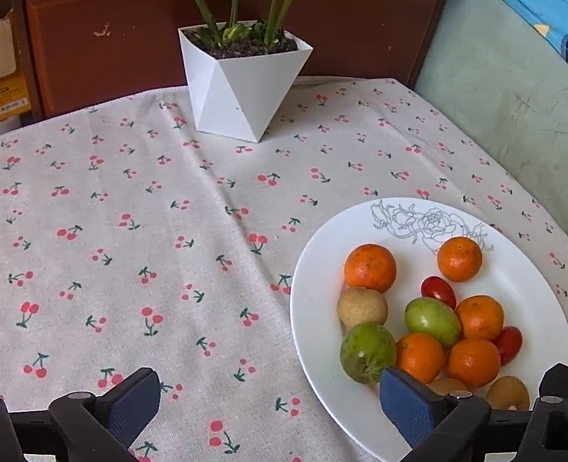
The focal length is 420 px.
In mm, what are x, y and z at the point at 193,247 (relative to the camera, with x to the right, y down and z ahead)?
(-58, 10, 264)

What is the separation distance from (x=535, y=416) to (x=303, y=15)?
404mm

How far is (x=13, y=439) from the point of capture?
0.211 feet

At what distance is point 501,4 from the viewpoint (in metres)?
0.374

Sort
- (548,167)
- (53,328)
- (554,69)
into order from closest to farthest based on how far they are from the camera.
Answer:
(53,328) < (554,69) < (548,167)

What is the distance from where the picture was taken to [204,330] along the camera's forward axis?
227mm

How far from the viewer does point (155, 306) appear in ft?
0.758

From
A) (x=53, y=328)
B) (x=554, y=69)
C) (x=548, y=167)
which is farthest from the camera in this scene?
(x=548, y=167)

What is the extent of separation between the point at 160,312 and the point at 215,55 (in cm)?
18.9

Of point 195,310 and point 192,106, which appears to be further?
point 192,106

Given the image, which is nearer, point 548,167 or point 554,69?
point 554,69

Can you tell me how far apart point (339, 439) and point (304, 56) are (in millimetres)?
277

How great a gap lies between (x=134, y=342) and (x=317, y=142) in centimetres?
23.9

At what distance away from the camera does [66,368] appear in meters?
0.194

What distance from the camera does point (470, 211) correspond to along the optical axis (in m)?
0.333

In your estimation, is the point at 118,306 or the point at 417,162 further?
the point at 417,162

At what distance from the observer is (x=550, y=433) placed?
0.076 meters

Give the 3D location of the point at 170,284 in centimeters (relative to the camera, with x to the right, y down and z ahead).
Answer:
(-6.9, 3.2, 24.4)

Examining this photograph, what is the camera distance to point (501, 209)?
1.129 feet

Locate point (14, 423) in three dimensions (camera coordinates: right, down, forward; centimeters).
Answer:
(-6.3, 4.4, 7.5)

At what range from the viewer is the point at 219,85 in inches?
11.88

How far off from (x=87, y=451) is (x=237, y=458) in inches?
5.26

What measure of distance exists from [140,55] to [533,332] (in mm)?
393
